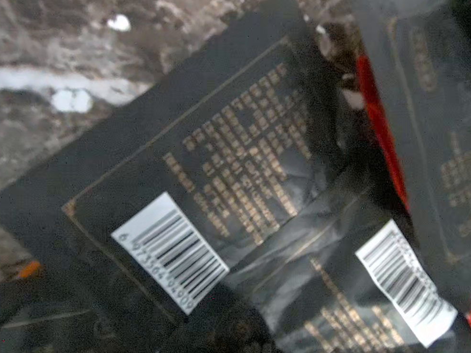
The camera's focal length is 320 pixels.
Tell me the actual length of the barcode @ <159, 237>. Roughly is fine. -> 1 inch
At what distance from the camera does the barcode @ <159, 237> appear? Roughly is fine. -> 3 inches
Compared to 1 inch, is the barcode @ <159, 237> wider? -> No
